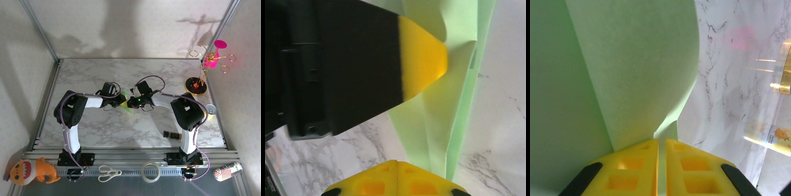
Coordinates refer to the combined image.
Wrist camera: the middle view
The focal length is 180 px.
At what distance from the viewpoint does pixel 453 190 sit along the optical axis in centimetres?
6.2

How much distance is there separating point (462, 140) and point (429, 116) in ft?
0.081

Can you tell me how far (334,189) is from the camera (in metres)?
0.063

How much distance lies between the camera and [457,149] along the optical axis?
106 mm

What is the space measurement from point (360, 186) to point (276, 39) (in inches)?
2.67

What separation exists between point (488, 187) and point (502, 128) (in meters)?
0.034

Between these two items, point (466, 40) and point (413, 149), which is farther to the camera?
point (413, 149)

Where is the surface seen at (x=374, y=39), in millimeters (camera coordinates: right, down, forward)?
(-8, -23, 72)

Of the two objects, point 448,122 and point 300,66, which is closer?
point 300,66

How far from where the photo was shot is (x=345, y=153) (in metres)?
0.185

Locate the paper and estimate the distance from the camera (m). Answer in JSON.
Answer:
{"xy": [450, 105], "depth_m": 0.106}

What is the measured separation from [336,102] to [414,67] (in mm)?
36

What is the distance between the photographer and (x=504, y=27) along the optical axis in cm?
8.8

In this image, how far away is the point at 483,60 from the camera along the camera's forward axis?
9.5 centimetres

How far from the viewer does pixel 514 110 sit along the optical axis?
87mm

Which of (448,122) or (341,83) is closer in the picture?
(341,83)

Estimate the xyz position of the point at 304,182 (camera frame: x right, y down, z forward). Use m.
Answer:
(-0.136, 0.127, 0.263)

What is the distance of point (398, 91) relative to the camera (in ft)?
0.252
